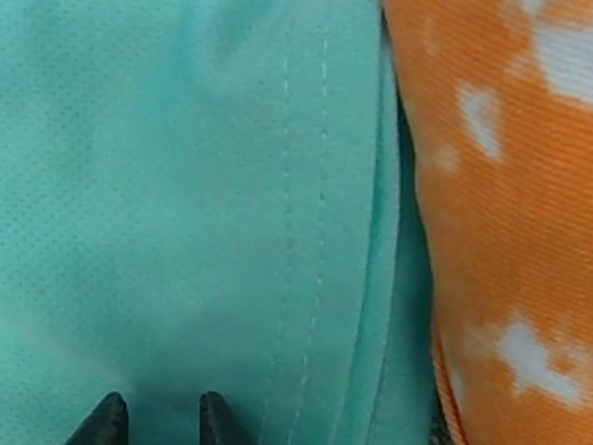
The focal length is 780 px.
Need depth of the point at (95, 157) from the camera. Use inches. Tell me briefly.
Around 5.4in.
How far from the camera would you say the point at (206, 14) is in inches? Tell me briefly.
It's 5.3in away.
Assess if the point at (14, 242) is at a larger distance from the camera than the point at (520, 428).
Yes.
